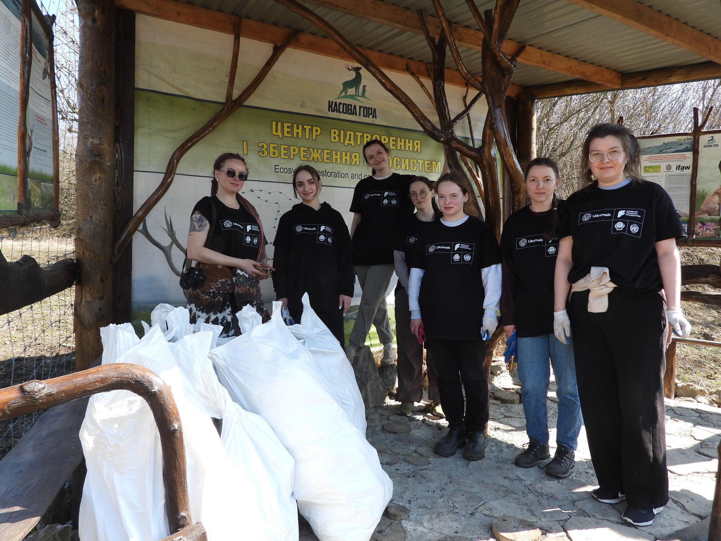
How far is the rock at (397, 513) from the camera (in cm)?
249.2
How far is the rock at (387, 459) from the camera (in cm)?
314.8
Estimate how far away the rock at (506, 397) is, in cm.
439.3
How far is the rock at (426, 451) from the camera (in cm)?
324.8
